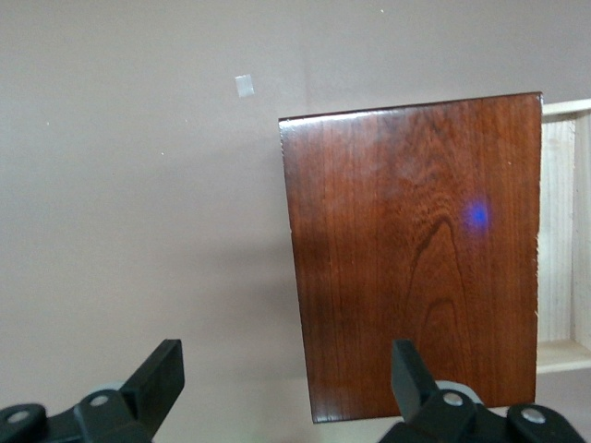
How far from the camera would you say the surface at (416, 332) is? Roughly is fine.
Estimated at 39 cm.
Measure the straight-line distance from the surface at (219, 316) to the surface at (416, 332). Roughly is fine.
That's roughly 35 cm.
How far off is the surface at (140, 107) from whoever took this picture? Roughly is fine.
About 55 cm.
